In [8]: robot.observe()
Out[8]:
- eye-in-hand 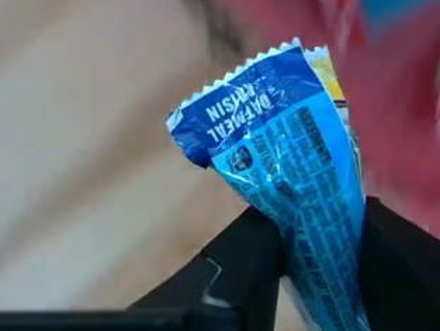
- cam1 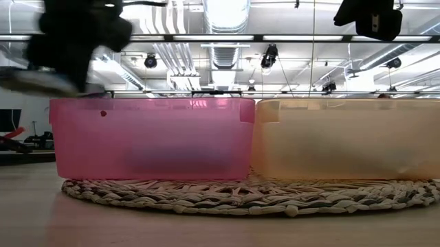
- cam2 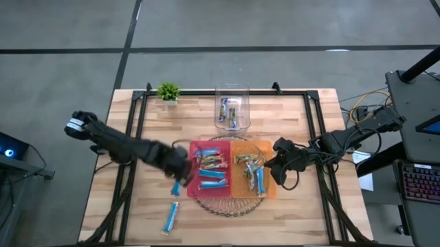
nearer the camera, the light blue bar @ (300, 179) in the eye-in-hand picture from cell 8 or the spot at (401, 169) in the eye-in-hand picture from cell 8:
the light blue bar @ (300, 179) in the eye-in-hand picture from cell 8
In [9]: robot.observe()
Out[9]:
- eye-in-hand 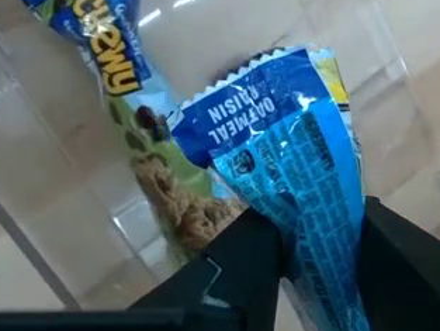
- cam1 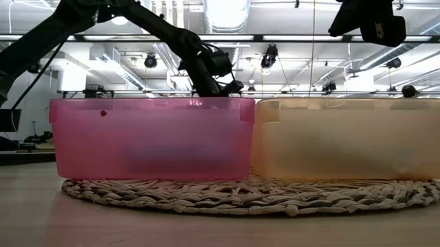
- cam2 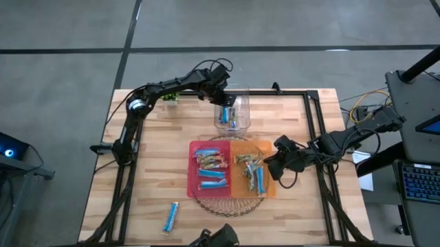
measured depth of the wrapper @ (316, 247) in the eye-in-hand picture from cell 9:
88 mm
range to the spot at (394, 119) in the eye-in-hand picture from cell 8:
200 mm
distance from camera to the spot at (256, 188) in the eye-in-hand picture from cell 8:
85 mm
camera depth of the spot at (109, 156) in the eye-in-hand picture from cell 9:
178 mm
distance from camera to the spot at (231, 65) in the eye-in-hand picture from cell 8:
196 mm
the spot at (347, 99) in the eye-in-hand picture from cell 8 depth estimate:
196 mm
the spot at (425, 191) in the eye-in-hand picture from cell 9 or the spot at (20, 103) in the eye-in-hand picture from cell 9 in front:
the spot at (20, 103) in the eye-in-hand picture from cell 9
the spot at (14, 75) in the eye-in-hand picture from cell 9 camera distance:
164 mm
